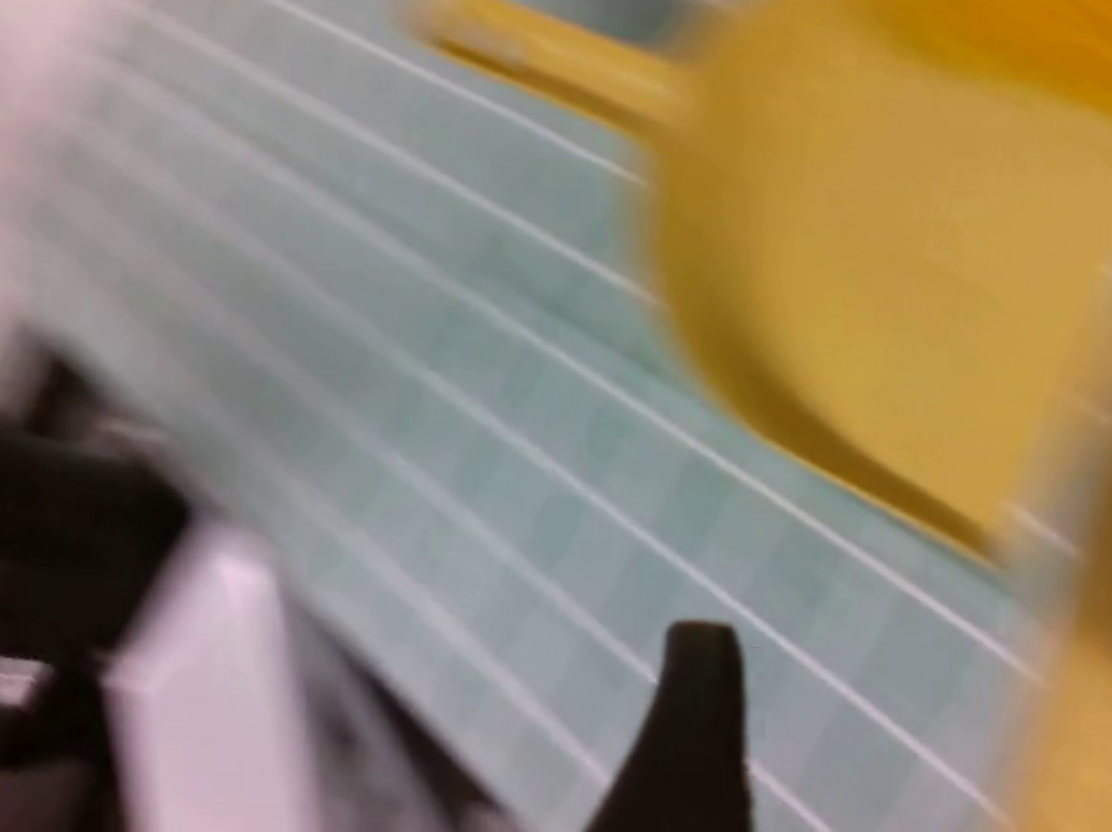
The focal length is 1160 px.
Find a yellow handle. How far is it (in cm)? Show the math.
Position in the image: (601, 77)
Endpoints: (534, 92), (561, 21)
Size in pixels = √((561 - 534)² + (92 - 21)²) = 76 px
Physical size ≈ 3.0 cm
Depth = focal length × physical size / size in pixels = 1160 × 3.0 / 76 = 45.8 cm
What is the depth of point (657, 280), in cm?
46.8
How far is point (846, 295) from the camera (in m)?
0.44
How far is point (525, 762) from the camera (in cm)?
45.6
